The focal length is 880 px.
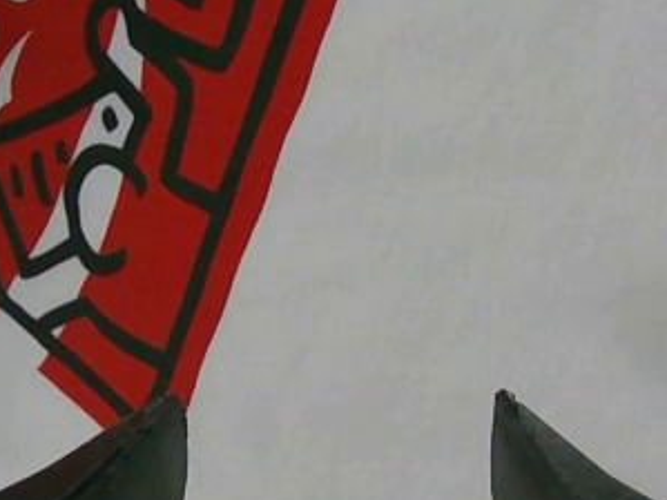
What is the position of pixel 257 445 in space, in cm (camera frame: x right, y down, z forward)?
(-2.3, 5.9, 26.3)

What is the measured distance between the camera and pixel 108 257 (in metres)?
0.297

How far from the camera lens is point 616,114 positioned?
0.198 m

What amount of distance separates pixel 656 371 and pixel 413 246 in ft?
0.226

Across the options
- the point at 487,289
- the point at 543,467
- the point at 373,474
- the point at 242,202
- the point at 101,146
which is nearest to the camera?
the point at 543,467

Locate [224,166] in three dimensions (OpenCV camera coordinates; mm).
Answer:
(-32, -25, 265)

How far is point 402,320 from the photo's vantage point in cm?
23.3

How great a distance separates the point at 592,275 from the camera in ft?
0.665

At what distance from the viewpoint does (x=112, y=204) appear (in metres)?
0.294

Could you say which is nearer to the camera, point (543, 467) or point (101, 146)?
point (543, 467)

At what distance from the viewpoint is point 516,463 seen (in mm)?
117

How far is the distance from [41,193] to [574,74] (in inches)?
7.67

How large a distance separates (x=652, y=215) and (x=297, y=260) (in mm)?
100

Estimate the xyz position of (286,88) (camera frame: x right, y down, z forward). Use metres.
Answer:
(-0.013, -0.045, 0.251)

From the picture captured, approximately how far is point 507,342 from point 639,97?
65 millimetres

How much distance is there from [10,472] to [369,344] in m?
0.176

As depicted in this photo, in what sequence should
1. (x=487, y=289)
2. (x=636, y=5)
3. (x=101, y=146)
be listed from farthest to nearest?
(x=101, y=146) → (x=487, y=289) → (x=636, y=5)

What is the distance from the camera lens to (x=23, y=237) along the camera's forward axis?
321mm

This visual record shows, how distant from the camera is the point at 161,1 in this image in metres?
0.277

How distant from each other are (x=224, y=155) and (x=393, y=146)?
59 mm

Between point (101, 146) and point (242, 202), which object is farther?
point (101, 146)

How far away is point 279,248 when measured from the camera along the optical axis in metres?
0.255
